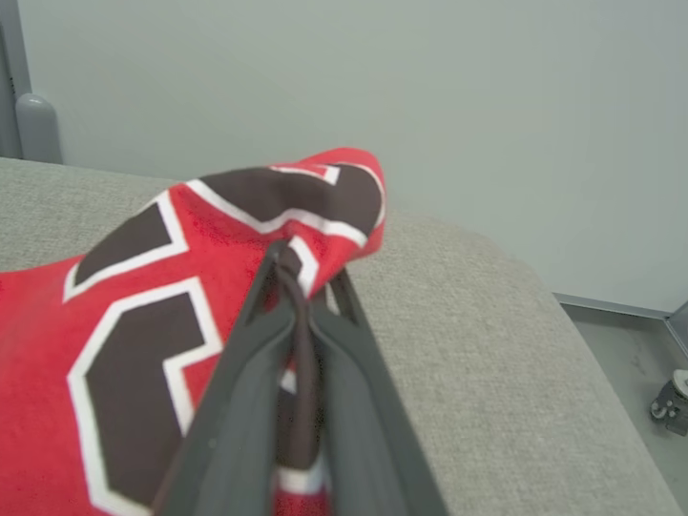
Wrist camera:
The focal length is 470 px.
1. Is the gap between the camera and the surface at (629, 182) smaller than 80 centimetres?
Yep
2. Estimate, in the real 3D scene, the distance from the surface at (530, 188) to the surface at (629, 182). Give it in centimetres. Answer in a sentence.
The surface at (629, 182) lies at a distance from the surface at (530, 188) of about 12.4 centimetres.
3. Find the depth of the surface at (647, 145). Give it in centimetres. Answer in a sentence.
The depth of the surface at (647, 145) is 56.0 centimetres.
